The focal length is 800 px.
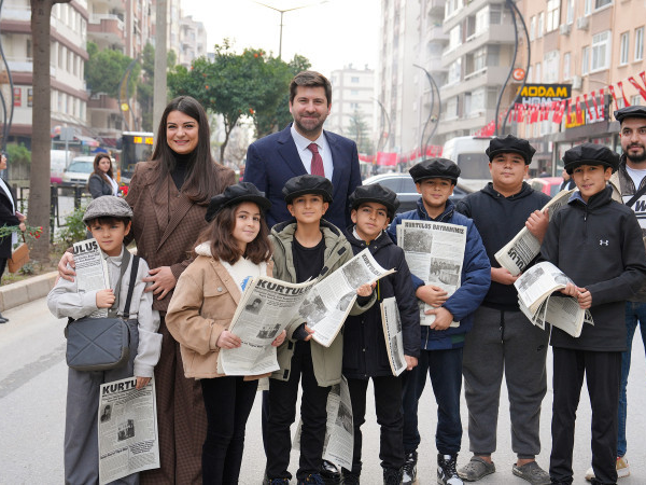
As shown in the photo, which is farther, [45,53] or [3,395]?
[45,53]

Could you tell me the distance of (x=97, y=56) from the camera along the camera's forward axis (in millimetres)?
71823

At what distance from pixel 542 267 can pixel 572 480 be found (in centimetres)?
113

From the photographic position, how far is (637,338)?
352 inches

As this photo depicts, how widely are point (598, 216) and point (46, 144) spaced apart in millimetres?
10678

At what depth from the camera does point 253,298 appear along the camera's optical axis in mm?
3606

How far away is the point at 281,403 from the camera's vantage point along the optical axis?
13.5 feet

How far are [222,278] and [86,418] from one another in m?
0.90

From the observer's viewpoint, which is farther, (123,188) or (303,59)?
(303,59)

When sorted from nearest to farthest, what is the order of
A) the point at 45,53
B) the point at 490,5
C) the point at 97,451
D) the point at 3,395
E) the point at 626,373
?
the point at 97,451 < the point at 626,373 < the point at 3,395 < the point at 45,53 < the point at 490,5

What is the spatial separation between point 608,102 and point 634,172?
2513 centimetres

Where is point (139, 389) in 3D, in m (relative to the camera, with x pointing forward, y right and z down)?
(3.84, -0.88, 0.70)

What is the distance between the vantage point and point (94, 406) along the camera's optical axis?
377 centimetres

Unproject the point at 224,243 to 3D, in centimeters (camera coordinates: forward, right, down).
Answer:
(379, -47, 0)

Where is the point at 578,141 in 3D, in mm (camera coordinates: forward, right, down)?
(34924, 11263, -4435)

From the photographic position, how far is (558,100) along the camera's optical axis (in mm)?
31144

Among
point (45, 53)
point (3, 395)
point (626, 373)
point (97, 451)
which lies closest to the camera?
point (97, 451)

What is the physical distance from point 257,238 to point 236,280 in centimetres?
25

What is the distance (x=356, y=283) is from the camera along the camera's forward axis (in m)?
3.95

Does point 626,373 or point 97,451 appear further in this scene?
point 626,373

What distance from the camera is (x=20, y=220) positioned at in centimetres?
961

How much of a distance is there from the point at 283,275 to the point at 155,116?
12.6 m

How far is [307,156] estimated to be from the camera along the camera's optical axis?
186 inches
